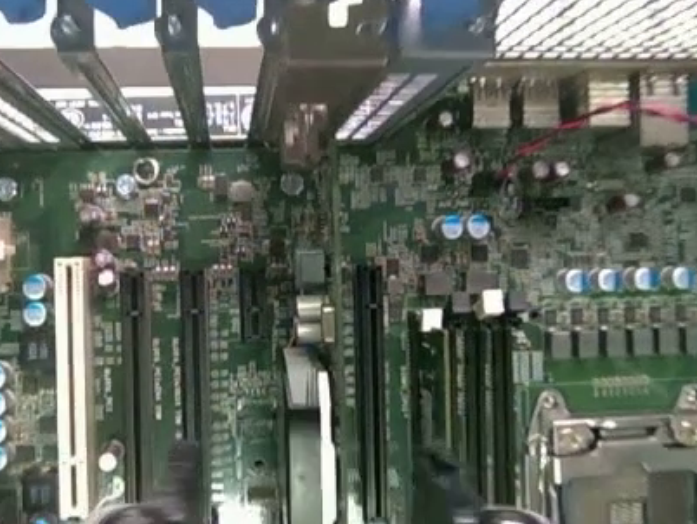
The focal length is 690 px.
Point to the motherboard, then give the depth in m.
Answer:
(160, 214), 0.238 m

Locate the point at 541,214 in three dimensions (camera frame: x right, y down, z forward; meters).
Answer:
(0.071, -0.018, 0.262)

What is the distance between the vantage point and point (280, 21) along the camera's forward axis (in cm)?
13.4

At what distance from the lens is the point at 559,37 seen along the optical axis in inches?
7.90

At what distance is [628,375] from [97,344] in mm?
195

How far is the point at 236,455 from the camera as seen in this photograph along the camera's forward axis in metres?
0.242

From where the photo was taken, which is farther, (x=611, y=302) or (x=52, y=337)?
(x=611, y=302)

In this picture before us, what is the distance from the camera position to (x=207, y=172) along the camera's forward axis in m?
0.241

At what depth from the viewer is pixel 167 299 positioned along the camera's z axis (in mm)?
238

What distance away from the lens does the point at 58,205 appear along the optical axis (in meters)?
0.231

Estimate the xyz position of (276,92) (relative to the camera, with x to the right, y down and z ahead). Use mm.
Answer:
(-18, -41, 163)

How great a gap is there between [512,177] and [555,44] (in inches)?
2.36

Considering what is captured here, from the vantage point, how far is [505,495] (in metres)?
0.258

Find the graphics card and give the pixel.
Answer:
(312, 422)

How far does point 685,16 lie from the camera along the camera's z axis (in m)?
0.187

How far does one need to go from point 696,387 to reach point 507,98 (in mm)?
132

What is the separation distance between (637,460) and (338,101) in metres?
0.183

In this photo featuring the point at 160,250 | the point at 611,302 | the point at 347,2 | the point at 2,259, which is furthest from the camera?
the point at 611,302

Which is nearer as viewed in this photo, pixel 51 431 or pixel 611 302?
pixel 51 431
